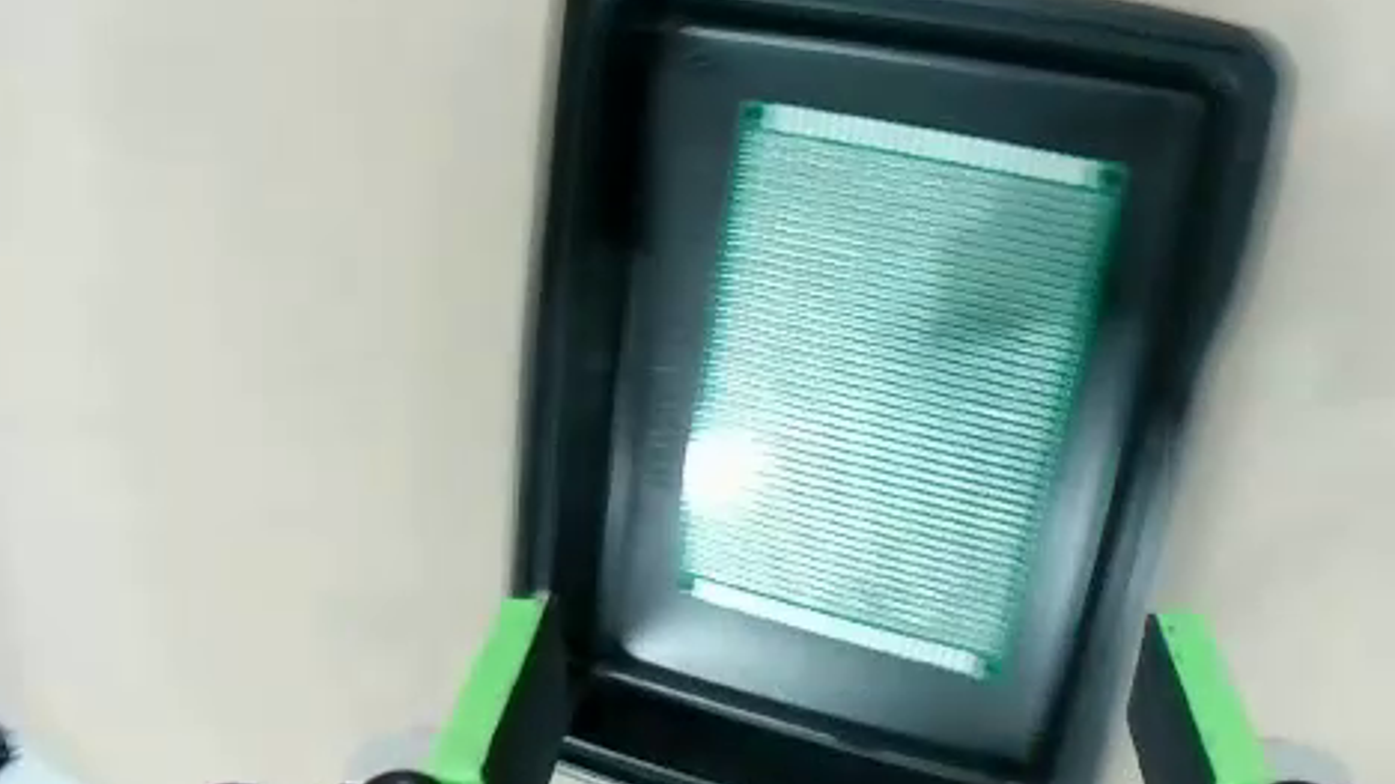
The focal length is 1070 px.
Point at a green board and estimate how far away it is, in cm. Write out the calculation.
Pixel: (910, 275)
Edge pixels: (705, 355), (1065, 424)
Span in the image = sqrt((1065 - 705)**2 + (424 - 355)**2) = 367 px
Actual span ~ 8.1 cm
Depth = focal length * actual span / span in the image = 1070 * 8.1 / 367 = 23.6 cm
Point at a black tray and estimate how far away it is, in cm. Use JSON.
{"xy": [752, 722], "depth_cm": 25.3}
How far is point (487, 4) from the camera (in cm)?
23.9
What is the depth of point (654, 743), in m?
0.243
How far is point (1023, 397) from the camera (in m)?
0.222
